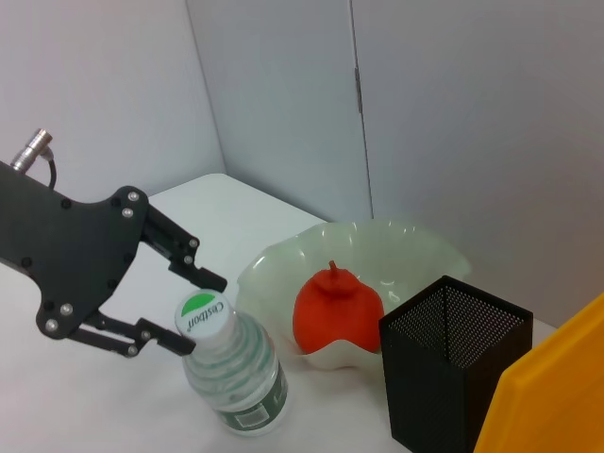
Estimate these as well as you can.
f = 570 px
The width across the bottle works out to three inches.
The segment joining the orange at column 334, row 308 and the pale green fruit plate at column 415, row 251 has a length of five inches.
